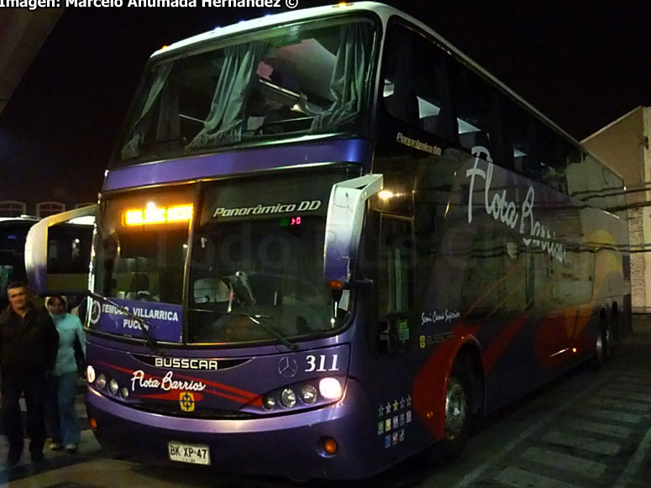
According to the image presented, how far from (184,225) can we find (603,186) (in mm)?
10648

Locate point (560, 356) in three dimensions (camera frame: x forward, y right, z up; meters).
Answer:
(9.91, 3.54, -1.69)

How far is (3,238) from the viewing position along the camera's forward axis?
48.7ft

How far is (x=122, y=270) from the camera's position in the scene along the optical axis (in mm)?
5585

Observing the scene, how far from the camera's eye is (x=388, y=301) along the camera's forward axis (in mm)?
5069

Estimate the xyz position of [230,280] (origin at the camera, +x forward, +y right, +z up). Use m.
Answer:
(5.03, -0.72, -0.28)

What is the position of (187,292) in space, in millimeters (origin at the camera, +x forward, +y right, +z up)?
(5058, -1054, -373)

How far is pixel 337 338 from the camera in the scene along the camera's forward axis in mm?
4635

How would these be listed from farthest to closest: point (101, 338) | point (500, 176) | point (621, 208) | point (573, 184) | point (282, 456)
point (621, 208) > point (573, 184) > point (500, 176) > point (101, 338) > point (282, 456)

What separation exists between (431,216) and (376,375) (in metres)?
1.62

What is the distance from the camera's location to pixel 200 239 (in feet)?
16.7

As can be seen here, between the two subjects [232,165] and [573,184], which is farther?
[573,184]

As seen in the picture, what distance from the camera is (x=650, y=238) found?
24.9 metres

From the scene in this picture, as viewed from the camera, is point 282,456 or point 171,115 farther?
point 171,115

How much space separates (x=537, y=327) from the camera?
28.8 ft

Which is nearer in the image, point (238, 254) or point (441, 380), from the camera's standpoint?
point (238, 254)

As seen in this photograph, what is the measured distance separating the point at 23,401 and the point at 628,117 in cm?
2364

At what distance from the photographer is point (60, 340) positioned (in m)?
6.86

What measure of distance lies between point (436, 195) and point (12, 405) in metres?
4.45

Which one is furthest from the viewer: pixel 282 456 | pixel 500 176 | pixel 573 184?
pixel 573 184

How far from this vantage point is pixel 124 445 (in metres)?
5.34

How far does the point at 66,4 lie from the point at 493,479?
28.5 ft

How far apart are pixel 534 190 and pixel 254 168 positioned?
16.2 feet
